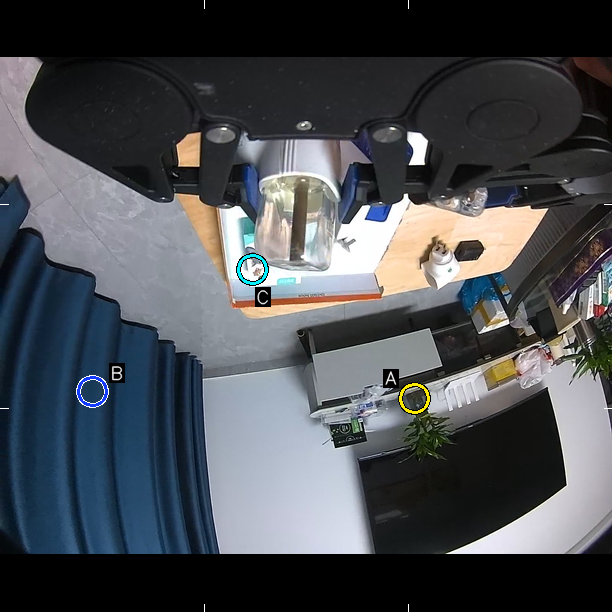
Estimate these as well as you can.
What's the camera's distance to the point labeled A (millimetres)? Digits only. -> 1326
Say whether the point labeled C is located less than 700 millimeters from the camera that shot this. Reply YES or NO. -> YES
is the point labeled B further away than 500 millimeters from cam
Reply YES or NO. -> YES
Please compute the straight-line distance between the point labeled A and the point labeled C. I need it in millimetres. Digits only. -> 1330
